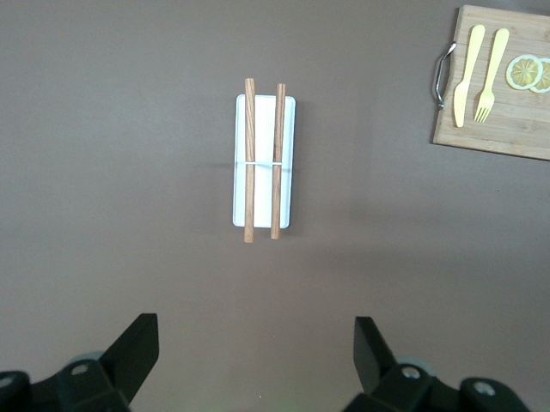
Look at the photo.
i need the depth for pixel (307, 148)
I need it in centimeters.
62 cm
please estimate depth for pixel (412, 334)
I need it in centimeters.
67 cm
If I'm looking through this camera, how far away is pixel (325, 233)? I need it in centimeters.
64 cm
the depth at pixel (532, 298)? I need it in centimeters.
66 cm
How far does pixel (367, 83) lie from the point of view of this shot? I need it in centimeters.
60 cm
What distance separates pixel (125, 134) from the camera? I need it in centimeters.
61 cm
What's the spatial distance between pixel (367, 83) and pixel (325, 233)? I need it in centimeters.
29 cm
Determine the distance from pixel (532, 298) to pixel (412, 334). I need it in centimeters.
25 cm
